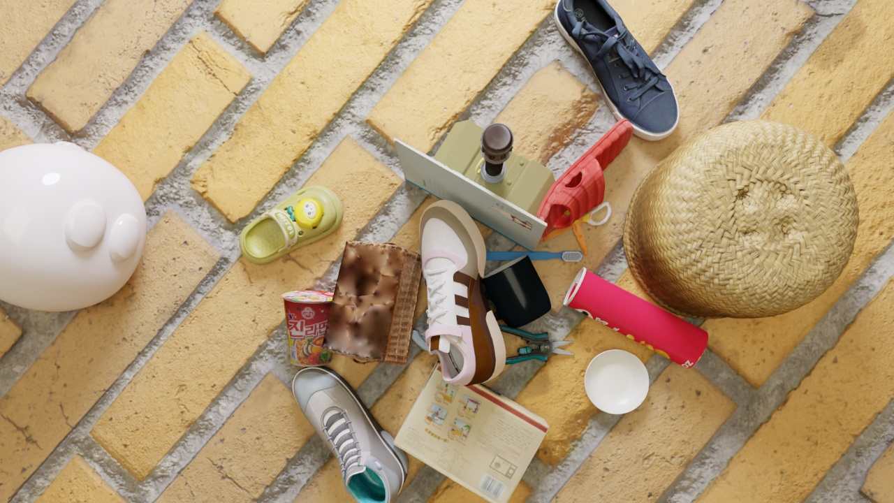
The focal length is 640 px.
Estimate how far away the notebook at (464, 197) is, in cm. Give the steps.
Edge pixels: (397, 154), (541, 237)
Real span across the line of sight: about 25.7 cm
Apparent span = sqrt((541 - 397)^2 + (237 - 154)^2) = 166 px
Distance from the camera = focal length * real span / apparent span = 640 * 25.7 / 166 = 99.1 cm
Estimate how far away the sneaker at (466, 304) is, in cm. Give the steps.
Edge pixels: (437, 201), (474, 384)
Real span across the line of sight: about 28.7 cm
Apparent span = sqrt((474 - 437)^2 + (384 - 201)^2) = 187 px
Distance from the camera = focal length * real span / apparent span = 640 * 28.7 / 187 = 98.2 cm
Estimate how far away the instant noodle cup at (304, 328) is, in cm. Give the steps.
Edge pixels: (307, 289), (307, 366)
Real span across the line of sight: about 12.6 cm
Apparent span = 366 - 289 = 77 px
Distance from the camera = focal length * real span / apparent span = 640 * 12.6 / 77 = 104.7 cm
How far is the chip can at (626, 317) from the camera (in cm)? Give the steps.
Edge pixels: (570, 284), (703, 353)
Real span across the line of sight: about 24.1 cm
Apparent span = sqrt((703 - 570)^2 + (353 - 284)^2) = 150 px
Distance from the camera = focal length * real span / apparent span = 640 * 24.1 / 150 = 102.8 cm
